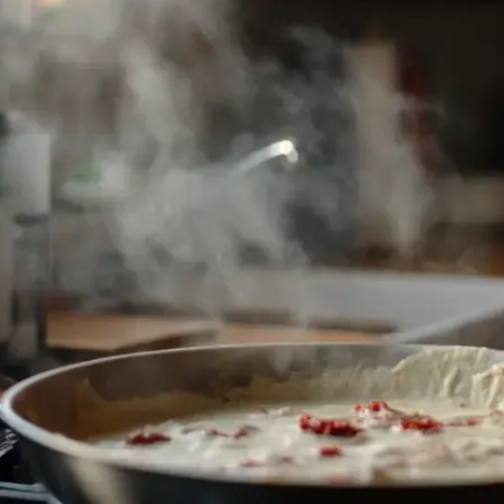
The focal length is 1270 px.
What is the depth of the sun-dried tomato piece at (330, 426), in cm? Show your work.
Opposite edges: (299, 423), (361, 430)
Real size ≈ 4.4 cm
Size in the image = sqrt((361 - 299)^2 + (430 - 423)^2) = 62 px
Depth = focal length * real size / size in the image = 1270 * 4.4 / 62 = 90.1 cm
